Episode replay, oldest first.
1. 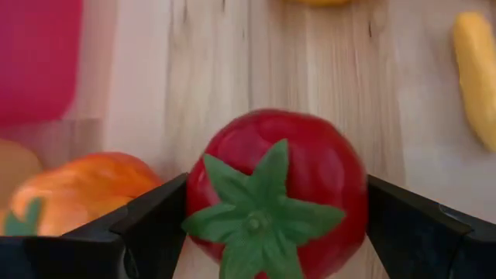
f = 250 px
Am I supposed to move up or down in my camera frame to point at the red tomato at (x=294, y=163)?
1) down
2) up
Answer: 2)
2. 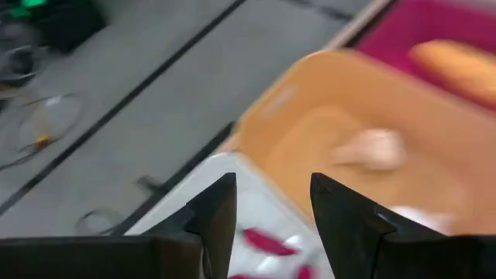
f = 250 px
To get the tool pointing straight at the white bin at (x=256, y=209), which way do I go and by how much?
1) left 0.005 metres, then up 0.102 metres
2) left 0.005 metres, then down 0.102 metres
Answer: 2)
